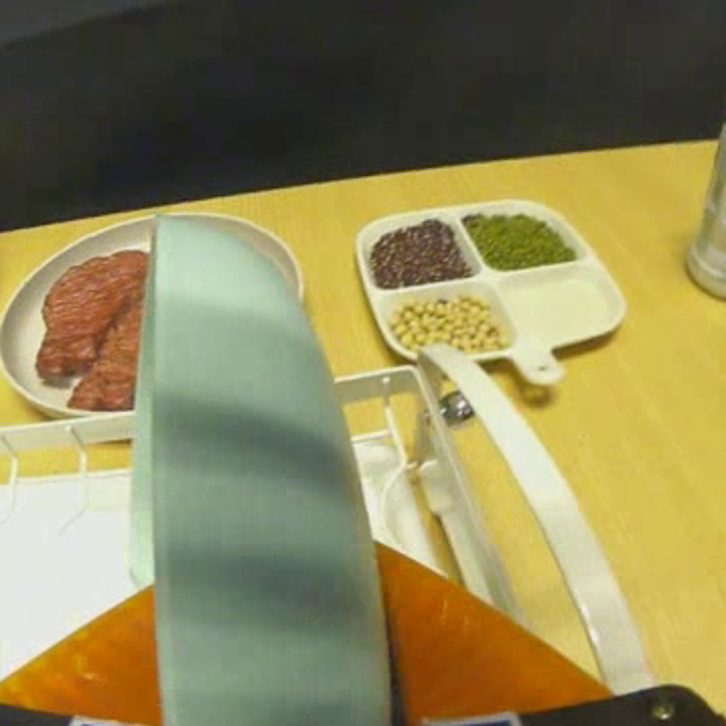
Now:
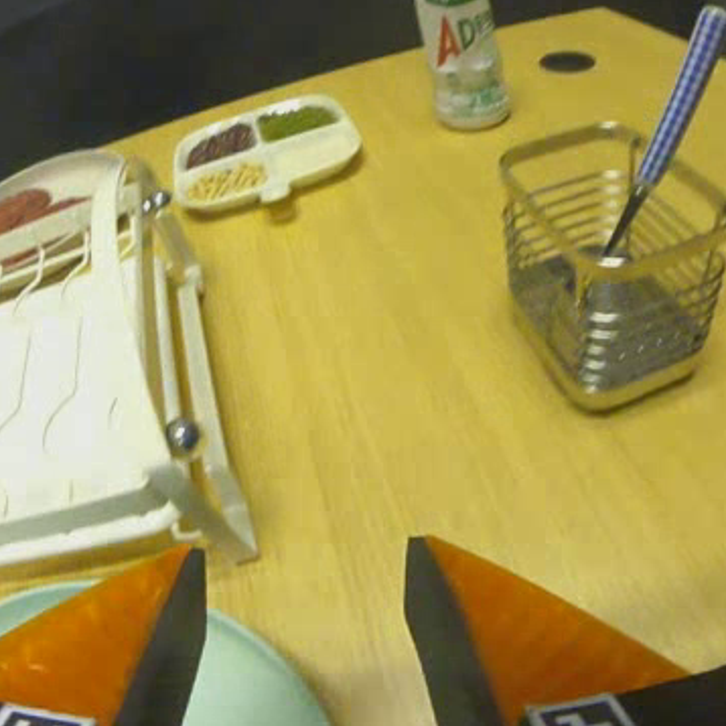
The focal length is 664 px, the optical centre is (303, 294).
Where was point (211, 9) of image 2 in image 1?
[380, 41]
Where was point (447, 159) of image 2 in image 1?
[716, 340]
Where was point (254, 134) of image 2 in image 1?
[465, 248]
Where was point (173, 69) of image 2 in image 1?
[315, 107]
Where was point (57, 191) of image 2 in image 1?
[170, 260]
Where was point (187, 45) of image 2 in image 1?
[340, 80]
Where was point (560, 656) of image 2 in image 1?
on the gripper
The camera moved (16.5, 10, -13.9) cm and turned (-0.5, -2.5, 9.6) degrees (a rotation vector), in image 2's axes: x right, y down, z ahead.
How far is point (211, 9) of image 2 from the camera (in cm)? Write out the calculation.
Same point in image 1: (380, 41)
Lens distortion: too large to triangulate
Estimated depth ≈ 73.8 cm
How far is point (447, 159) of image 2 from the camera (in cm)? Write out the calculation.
Same point in image 1: (716, 340)
Lens distortion: too large to triangulate
Estimated depth ≈ 48.7 cm
